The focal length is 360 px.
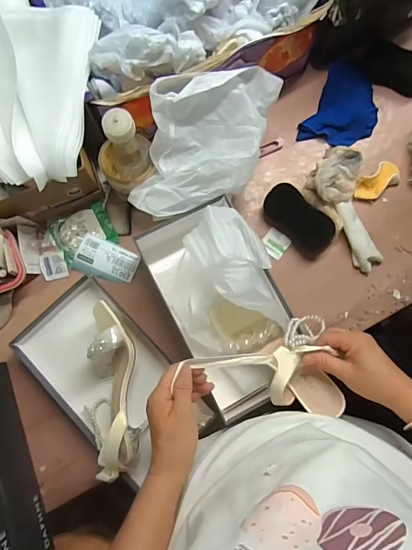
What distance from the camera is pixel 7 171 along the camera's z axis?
0.49 meters

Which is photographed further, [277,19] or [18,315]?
[18,315]

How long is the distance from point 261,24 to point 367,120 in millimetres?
249

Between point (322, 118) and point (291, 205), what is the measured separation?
7.01 inches

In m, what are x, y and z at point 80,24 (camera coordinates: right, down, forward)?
(-0.172, -0.344, 0.494)

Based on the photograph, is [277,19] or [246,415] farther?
[277,19]

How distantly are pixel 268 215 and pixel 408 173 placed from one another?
0.852 feet

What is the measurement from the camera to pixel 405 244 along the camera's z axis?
62.1 cm

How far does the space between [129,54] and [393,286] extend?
547 millimetres

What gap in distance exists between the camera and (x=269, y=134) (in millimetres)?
658

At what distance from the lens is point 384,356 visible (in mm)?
425

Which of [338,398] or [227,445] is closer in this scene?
[227,445]

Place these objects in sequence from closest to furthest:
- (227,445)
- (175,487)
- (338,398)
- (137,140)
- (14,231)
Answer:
(175,487)
(227,445)
(338,398)
(137,140)
(14,231)

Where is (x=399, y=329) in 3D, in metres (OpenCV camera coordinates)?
(0.688, 0.194, 1.278)

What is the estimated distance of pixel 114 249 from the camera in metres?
0.61

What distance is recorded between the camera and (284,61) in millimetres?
610

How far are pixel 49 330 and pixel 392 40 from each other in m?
0.80

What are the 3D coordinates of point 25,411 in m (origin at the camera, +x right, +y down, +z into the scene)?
(-0.290, 0.220, 0.577)

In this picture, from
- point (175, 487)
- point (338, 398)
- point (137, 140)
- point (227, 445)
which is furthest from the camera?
point (137, 140)

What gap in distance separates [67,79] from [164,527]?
567 mm

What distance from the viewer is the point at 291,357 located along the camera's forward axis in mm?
450

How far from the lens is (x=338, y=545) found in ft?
0.74

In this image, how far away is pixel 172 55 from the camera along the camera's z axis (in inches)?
20.08
